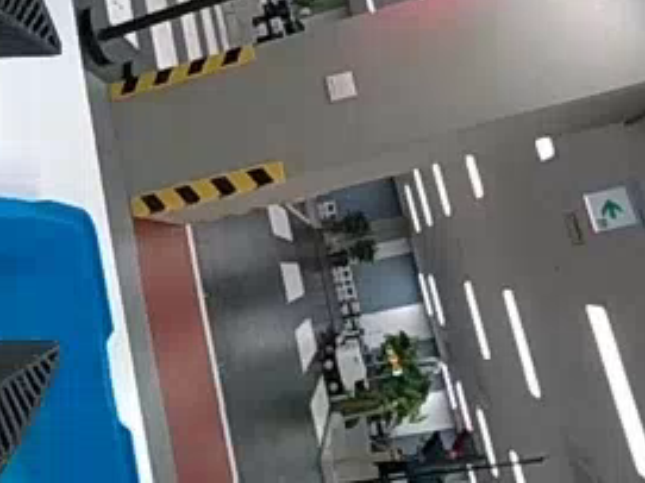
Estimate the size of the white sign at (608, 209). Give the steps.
True size ≈ 24.9 cm
Edges: (589, 214), (633, 204)
Apparent size = √((633 - 589)² + (214 - 204)²) = 45 px
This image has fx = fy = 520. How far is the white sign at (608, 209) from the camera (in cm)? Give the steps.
Distance = focal length × true size / apparent size = 520 × 24.9 / 45 = 287.7 cm
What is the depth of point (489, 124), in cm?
235.3
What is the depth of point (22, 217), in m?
0.404
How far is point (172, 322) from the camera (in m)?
2.854
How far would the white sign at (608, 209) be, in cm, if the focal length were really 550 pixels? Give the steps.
Distance = focal length × true size / apparent size = 550 × 24.9 / 45 = 304.3 cm
